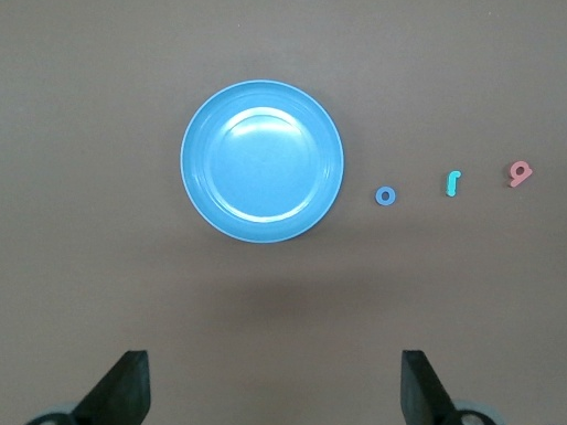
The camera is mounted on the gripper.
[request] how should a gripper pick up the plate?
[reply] pinch it by the rim
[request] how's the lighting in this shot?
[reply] it's fairly soft and even, with a bit of glare on the plate and faint shadows on the surface.
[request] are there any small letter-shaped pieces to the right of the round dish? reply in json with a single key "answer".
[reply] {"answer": "yes"}
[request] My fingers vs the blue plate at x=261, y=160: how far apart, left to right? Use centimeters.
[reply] Probably 4.2 cm left.
